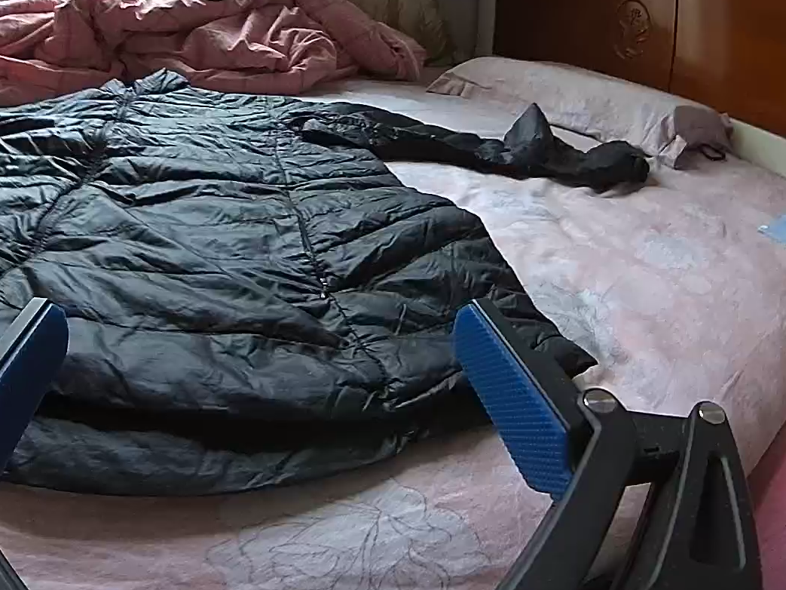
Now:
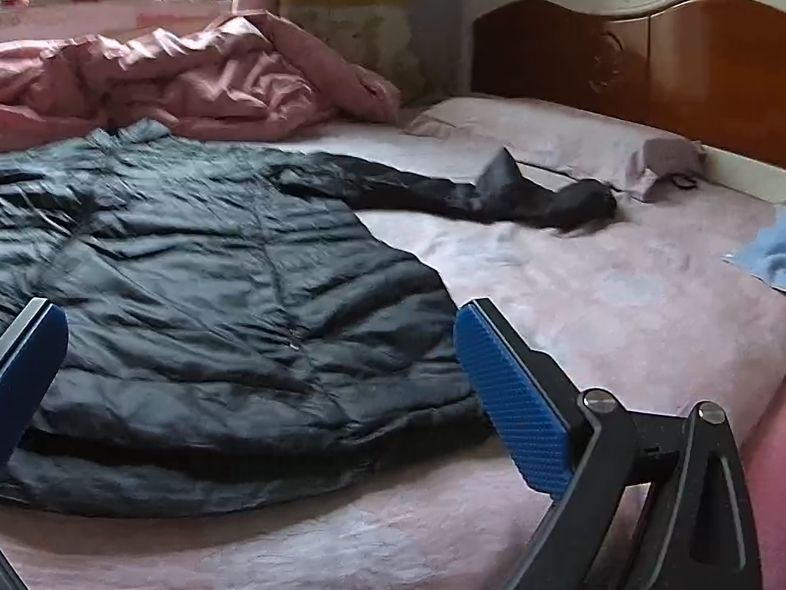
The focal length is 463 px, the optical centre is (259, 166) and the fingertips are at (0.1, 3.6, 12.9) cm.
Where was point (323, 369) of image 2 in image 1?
[356, 321]
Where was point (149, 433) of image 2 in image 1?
[154, 392]
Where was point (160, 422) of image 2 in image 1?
[168, 379]
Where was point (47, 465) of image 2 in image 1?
[33, 429]
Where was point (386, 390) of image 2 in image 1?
[428, 345]
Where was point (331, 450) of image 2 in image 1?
[369, 415]
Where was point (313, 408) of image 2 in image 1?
[347, 364]
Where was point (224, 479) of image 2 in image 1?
[243, 449]
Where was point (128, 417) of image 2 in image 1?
[130, 373]
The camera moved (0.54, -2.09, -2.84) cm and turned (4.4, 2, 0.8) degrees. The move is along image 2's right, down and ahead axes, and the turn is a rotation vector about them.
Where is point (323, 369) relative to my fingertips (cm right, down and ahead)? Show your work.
In image 1: (356, 321)
Lens distortion: noticeable, but triangulation still works here
Without the rotation = (356, 321) rotated by (-4.4, -2, -0.8) degrees = (344, 359)
Disparity in x = 344 - 323 = 21 px
Pixels from centre = 344 - 259 = 85 px
Depth = (focal length · move right - pixels from centre · move ahead) / disparity = (463 · 0.54 - 85 · (-2.84)) / 21 = (250.02 - (-241.4)) / 21 = 491.42 / 21 = 23.4 cm
Right of the camera ≈ 3.5 cm
Down from the camera ≈ 11.1 cm
From the fingertips = (right, down, depth) - fingertips = (3.5, 11.1, 23.4) - (0.1, 3.6, 12.9) = (3.4, 7.5, 10.5) cm
Between the fingers? no
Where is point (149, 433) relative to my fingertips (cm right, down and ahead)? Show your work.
In image 1: (154, 392)
Lens distortion: too large to triangulate
Depth ≈ 16.3 cm
Right of the camera ≈ -4.5 cm
Down from the camera ≈ 10.9 cm
From the fingertips = (right, down, depth) - fingertips = (-4.5, 10.9, 16.3) - (0.1, 3.6, 12.9) = (-4.6, 7.3, 3.4) cm
Between the fingers? no
